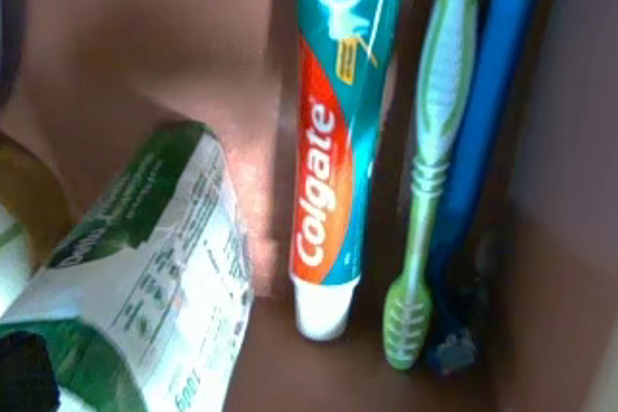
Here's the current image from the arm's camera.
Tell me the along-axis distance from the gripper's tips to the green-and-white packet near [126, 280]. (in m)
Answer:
0.029 metres
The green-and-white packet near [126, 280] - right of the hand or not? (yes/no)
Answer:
No
